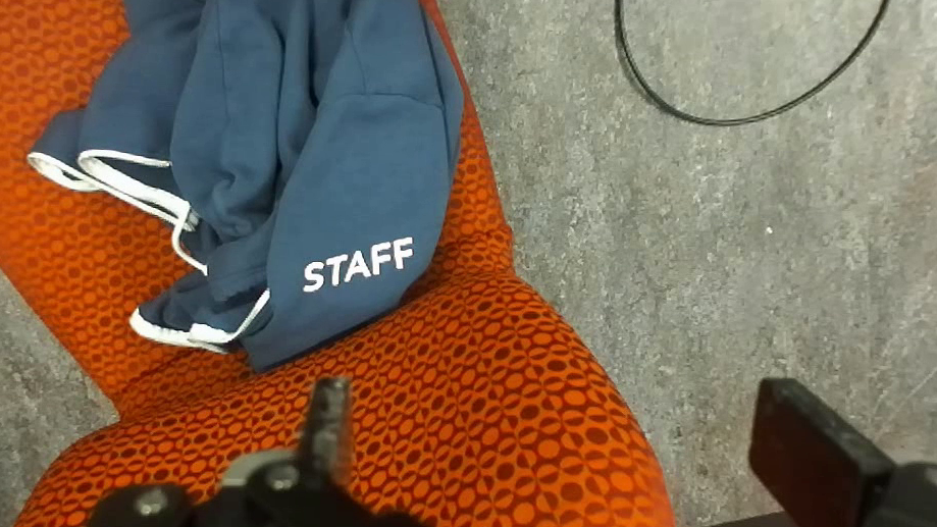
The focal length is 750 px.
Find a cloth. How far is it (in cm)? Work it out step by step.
Pixel: (267, 120)
Endpoints: (31, 154), (457, 154)
Apparent size = 457 - 31 = 426 px
Physical size ~ 38.9 cm
Distance = focal length * physical size / apparent size = 750 * 38.9 / 426 = 68.5 cm
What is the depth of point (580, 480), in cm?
42.5
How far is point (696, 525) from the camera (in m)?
1.63
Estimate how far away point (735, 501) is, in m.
1.60
